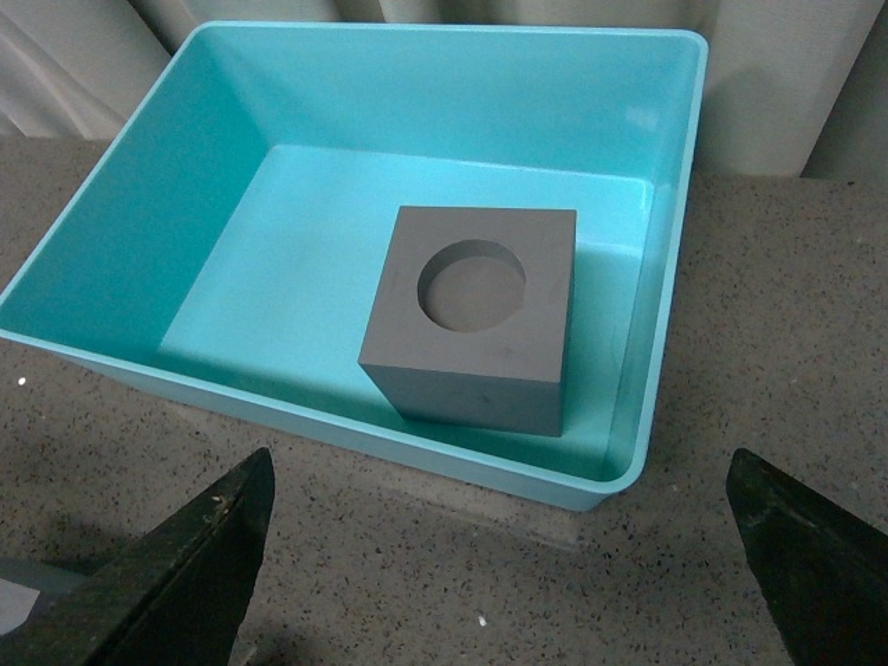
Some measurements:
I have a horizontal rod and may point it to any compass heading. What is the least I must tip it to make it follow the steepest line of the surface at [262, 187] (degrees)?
2°
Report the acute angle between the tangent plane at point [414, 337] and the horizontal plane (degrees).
0°
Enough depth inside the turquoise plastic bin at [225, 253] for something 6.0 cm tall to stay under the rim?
yes
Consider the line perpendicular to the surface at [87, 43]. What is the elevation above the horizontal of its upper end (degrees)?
3°
